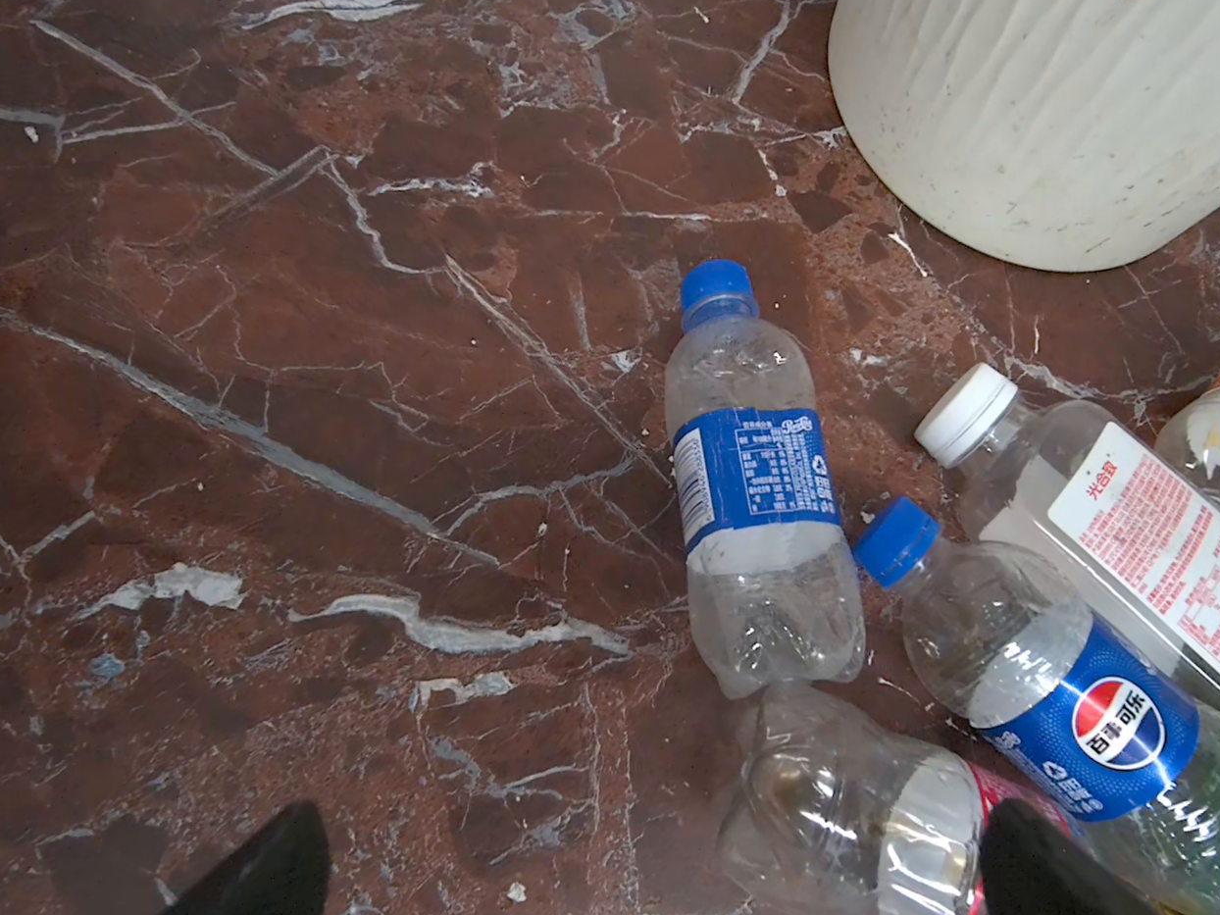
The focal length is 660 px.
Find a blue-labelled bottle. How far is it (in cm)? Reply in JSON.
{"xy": [773, 588], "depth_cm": 21.0}
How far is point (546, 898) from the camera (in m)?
0.228
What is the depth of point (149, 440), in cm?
26.0
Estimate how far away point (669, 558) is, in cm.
26.9
